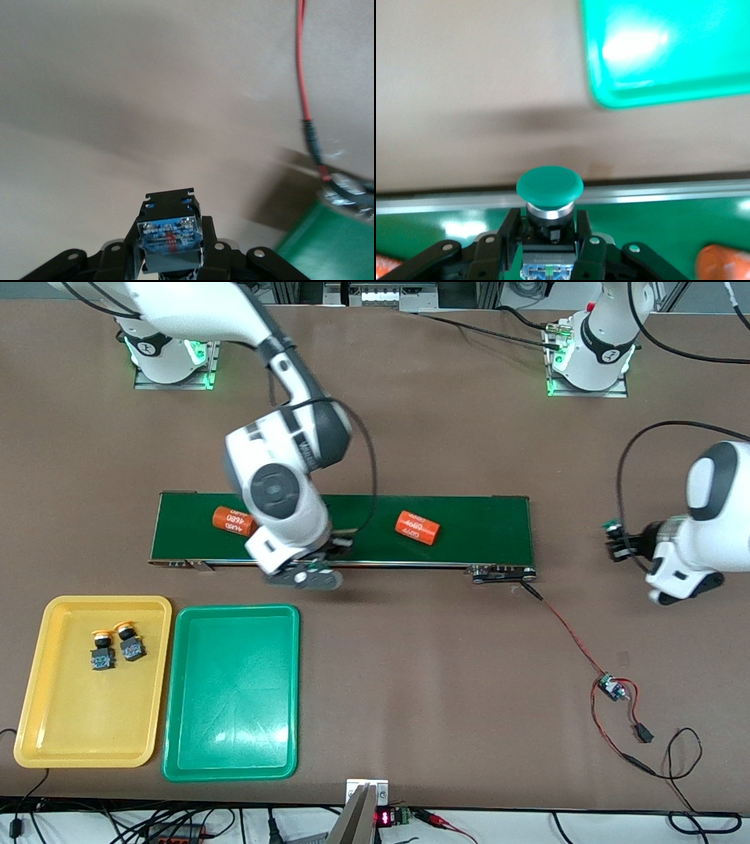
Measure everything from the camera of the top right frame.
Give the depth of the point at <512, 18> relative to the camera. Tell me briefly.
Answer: Somewhere near 237 mm.
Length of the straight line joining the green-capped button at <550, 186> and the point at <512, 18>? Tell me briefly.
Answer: Estimated: 193 mm.
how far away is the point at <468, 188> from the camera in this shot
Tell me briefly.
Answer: Roughly 290 mm from the viewpoint.
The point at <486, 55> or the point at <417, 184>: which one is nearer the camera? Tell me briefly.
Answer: Looks like the point at <486, 55>.
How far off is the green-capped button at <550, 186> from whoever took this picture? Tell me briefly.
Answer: Estimated at 134 mm.
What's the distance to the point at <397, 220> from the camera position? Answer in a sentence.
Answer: The camera is 257 mm from the point at <397, 220>.
